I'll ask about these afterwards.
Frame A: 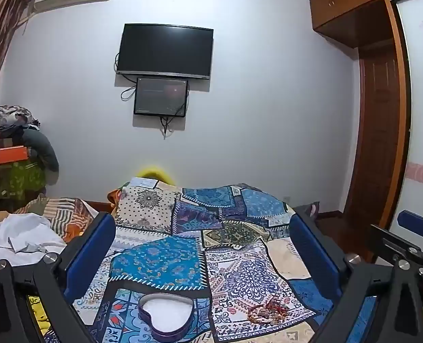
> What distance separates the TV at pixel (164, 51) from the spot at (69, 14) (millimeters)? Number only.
1078
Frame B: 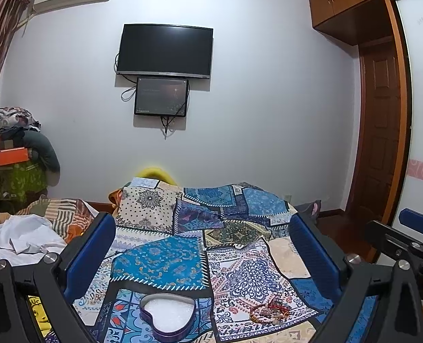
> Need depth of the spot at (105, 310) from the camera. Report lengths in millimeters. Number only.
289
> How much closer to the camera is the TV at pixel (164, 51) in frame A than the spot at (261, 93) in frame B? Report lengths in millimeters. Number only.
284
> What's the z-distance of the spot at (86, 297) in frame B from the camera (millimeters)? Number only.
325
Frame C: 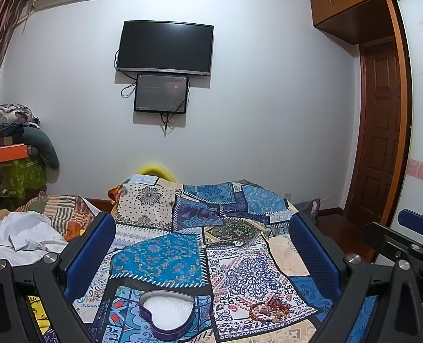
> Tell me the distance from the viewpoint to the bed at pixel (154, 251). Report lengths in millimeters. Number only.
487
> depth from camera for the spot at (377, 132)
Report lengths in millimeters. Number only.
1560
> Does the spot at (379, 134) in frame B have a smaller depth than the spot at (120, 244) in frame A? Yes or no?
no
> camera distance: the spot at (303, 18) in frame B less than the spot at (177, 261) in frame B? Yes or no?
no
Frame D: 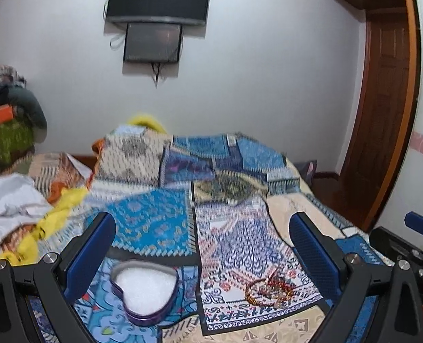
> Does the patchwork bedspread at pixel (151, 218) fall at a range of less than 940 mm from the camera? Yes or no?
yes
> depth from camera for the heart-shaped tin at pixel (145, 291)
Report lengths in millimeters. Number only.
246
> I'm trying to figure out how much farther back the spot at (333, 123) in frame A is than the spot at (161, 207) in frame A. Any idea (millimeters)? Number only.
1069
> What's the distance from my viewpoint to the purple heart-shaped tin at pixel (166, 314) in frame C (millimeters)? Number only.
289
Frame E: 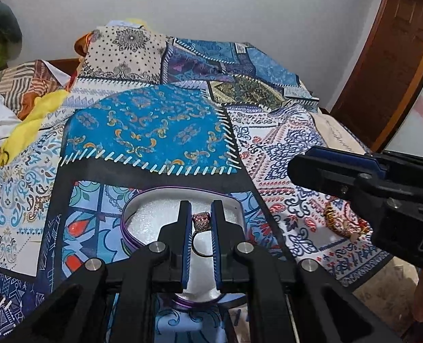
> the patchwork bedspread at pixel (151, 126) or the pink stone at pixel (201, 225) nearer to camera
pink stone
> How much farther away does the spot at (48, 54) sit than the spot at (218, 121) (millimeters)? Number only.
644
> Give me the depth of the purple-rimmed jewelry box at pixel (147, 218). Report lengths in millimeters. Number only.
159
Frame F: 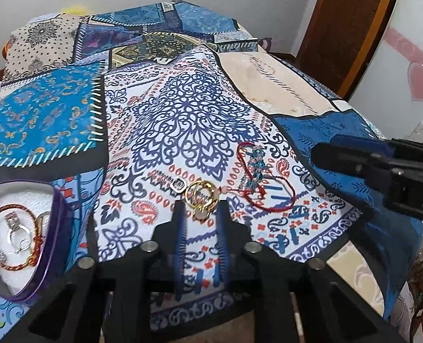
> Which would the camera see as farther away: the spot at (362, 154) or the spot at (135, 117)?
spot at (135, 117)
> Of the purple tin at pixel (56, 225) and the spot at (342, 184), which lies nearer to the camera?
purple tin at pixel (56, 225)
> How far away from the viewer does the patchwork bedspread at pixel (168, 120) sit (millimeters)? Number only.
161
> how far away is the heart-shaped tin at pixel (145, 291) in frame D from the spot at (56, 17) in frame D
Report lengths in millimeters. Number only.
1871
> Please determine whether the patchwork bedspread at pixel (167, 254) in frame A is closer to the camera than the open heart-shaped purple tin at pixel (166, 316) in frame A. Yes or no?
no
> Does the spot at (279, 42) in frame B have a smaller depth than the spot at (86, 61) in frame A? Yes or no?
no
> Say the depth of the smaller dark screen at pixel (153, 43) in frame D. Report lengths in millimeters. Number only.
1182
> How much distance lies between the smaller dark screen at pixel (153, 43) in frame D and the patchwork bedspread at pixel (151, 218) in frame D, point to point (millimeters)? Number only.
1268
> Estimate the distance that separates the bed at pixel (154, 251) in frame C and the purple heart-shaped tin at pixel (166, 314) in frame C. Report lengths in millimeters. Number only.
213
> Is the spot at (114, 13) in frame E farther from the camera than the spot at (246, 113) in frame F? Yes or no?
yes
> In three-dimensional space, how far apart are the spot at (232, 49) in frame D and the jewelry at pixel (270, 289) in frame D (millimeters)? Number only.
1565
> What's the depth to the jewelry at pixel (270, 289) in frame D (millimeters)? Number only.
255
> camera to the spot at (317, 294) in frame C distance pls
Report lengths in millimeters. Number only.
317
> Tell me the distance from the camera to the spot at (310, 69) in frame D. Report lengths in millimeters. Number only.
1563
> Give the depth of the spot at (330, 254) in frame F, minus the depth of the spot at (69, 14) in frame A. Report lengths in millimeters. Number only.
-1042
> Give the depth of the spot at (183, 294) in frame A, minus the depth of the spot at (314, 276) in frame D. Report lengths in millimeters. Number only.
298
